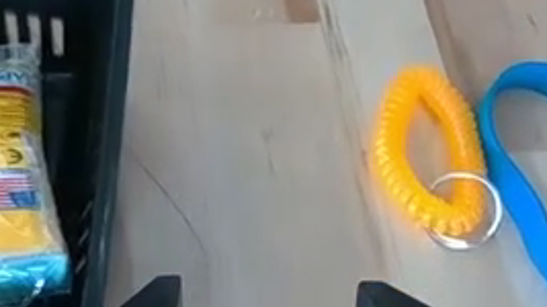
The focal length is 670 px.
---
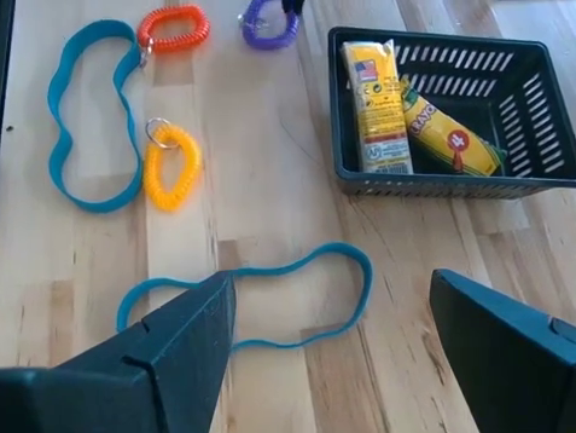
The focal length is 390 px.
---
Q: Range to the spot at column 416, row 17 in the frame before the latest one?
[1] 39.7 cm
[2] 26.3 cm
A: 2
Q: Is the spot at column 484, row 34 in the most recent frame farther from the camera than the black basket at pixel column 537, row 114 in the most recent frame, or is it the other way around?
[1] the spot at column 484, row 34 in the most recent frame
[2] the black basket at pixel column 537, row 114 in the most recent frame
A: 1
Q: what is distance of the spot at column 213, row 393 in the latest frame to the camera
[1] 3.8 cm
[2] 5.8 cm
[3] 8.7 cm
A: 3
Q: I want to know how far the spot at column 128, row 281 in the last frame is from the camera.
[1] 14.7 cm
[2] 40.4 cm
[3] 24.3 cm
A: 3
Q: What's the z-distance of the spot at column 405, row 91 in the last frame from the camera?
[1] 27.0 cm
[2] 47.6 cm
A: 1
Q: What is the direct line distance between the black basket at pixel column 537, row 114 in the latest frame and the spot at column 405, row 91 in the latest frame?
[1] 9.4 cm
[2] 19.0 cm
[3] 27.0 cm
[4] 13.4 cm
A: 1
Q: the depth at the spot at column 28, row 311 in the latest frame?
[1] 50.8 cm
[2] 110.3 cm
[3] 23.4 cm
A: 3
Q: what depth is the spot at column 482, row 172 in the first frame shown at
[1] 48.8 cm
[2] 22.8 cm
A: 2
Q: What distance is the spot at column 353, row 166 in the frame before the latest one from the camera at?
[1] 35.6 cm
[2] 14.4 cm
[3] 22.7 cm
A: 3
